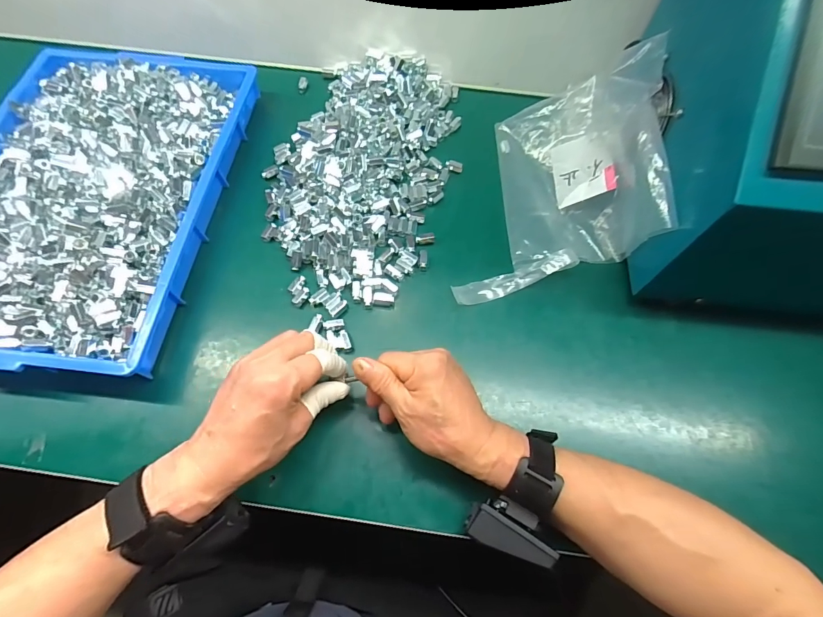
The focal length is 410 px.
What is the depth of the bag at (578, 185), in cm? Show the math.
Edges: (667, 33), (458, 303)
Actual size ~ 36.7 cm
Apparent size = sqrt((667 - 458)**2 + (303 - 33)**2) = 341 px
Distance from the camera = focal length * actual size / apparent size = 410 * 36.7 / 341 = 44.1 cm
